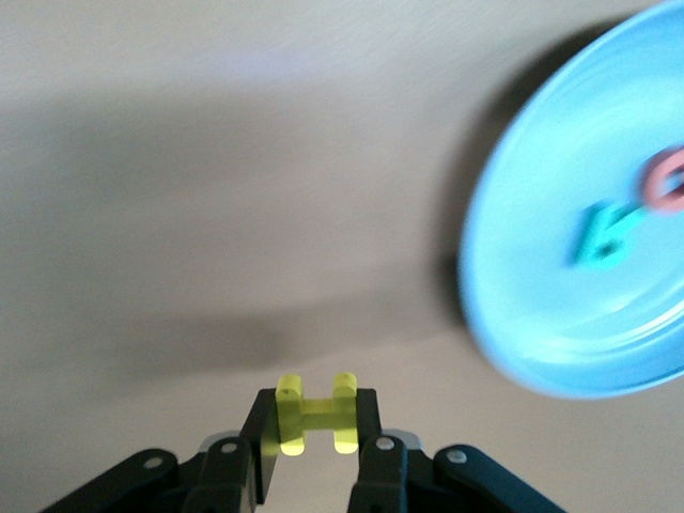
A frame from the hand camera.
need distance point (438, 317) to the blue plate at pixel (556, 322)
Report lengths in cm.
7
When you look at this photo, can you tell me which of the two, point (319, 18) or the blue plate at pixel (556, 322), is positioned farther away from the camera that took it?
blue plate at pixel (556, 322)
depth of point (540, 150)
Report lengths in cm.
19
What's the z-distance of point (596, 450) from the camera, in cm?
29
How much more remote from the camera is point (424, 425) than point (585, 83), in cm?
8
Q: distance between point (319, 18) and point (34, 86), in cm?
11
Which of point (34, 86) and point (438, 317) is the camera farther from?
point (438, 317)
